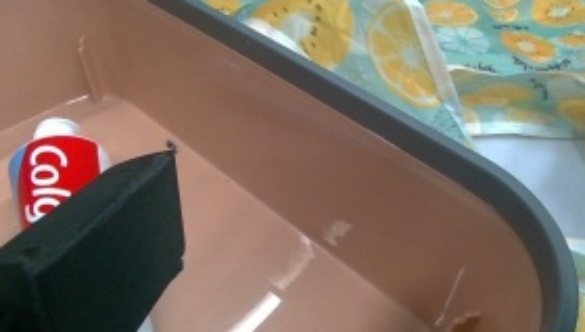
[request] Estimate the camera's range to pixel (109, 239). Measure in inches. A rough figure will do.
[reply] around 3 in
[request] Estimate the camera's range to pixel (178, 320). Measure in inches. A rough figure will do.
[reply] around 7 in
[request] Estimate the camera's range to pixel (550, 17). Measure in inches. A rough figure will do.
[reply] around 14 in
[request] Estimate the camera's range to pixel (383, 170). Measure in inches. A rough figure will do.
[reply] around 6 in
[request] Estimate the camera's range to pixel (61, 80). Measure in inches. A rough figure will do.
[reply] around 10 in
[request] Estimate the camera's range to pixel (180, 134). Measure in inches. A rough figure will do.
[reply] around 10 in
